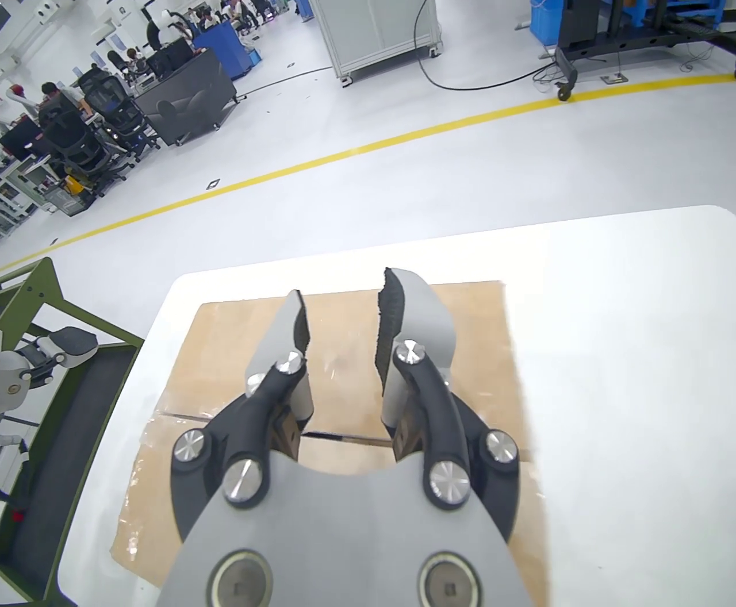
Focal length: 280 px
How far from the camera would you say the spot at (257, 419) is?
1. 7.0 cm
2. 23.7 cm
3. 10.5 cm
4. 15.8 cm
1.

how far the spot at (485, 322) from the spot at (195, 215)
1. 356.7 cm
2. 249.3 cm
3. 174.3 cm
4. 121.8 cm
2.

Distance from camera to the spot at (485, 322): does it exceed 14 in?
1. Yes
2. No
2.

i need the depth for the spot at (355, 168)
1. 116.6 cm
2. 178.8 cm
2.

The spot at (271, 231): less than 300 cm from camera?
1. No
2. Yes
2.

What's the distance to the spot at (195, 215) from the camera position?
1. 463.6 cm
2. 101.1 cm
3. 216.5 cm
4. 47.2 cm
3.

